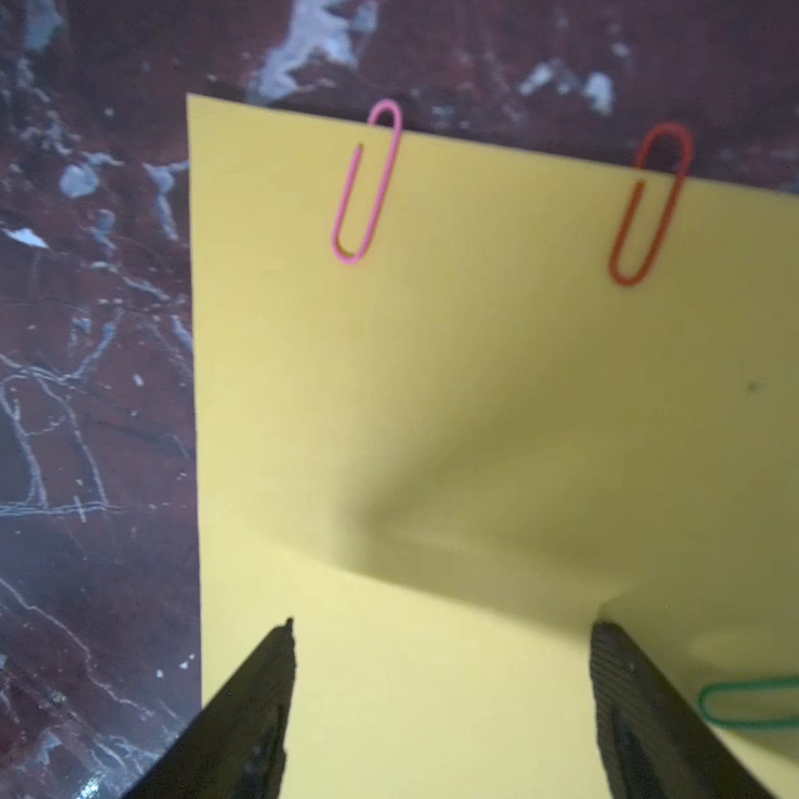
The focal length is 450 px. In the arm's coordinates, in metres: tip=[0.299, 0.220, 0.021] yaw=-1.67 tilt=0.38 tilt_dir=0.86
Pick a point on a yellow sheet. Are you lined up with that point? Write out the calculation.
Yellow sheet: at (505, 345)
Where the gripper would land: (457, 612)
Gap right in the picture ≈ 0.009 m
Gap up in the picture ≈ 0.060 m
Picture right, in the arm's axes = (cos(yaw), sin(yaw)) = (cos(-1.67), sin(-1.67)) = (-0.099, -0.995)
Picture up, in the arm's axes = (-sin(yaw), cos(yaw)) = (0.995, -0.099)
Move = gap right × picture right + gap up × picture up = 0.009 × (-0.099, -0.995) + 0.060 × (0.995, -0.099) = (0.059, -0.015) m
Goal = tip + move = (0.299, 0.220) + (0.059, -0.015) = (0.358, 0.205) m
Length of the move = √(0.059² + (-0.015)²) = 0.061 m
Lined up (within 0.02 m)? 0.061 ≥ 0.02, so no
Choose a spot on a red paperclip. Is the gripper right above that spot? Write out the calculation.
Red paperclip: at (650, 208)
Where the gripper would land: (457, 612)
Gap right in the picture ≈ 0.032 m
Gap up in the picture ≈ 0.083 m
Picture right, in the arm's axes = (cos(yaw), sin(yaw)) = (cos(-1.67), sin(-1.67)) = (-0.099, -0.995)
Picture up, in the arm's axes = (-sin(yaw), cos(yaw)) = (0.995, -0.099)
Move = gap right × picture right + gap up × picture up = 0.032 × (-0.099, -0.995) + 0.083 × (0.995, -0.099) = (0.079, -0.040) m
Goal = tip + move = (0.299, 0.220) + (0.079, -0.040) = (0.378, 0.180) m
Length of the move = √(0.079² + (-0.040)²) = 0.089 m
Lined up (within 0.02 m)? 0.089 ≥ 0.02, so no
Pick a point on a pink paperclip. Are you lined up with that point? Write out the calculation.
Pink paperclip: at (365, 183)
Where the gripper would land: (457, 612)
Gap right in the picture ≈ -0.019 m
Gap up in the picture ≈ 0.089 m
Picture right, in the arm's axes = (cos(yaw), sin(yaw)) = (cos(-1.67), sin(-1.67)) = (-0.099, -0.995)
Picture up, in the arm's axes = (-sin(yaw), cos(yaw)) = (0.995, -0.099)
Move = gap right × picture right + gap up × picture up = -0.019 × (-0.099, -0.995) + 0.089 × (0.995, -0.099) = (0.090, 0.010) m
Goal = tip + move = (0.299, 0.220) + (0.090, 0.010) = (0.389, 0.230) m
Length of the move = √(0.090² + 0.010²) = 0.091 m
Lined up (within 0.02 m)? 0.091 ≥ 0.02, so no
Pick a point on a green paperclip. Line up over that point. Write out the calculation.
Green paperclip: at (760, 703)
Where the gripper would land: (457, 612)
Gap right in the picture ≈ 0.062 m
Gap up in the picture ≈ -0.003 m
Picture right, in the arm's axes = (cos(yaw), sin(yaw)) = (cos(-1.67), sin(-1.67)) = (-0.099, -0.995)
Picture up, in the arm's axes = (-sin(yaw), cos(yaw)) = (0.995, -0.099)
Move = gap right × picture right + gap up × picture up = 0.062 × (-0.099, -0.995) + (-0.003) × (0.995, -0.099) = (-0.009, -0.061) m
Goal = tip + move = (0.299, 0.220) + (-0.009, -0.061) = (0.290, 0.159) m
Length of the move = √((-0.009)² + (-0.061)²) = 0.062 m
Lined up before moving (within 0.02 m)? 0.062 ≥ 0.02, so no
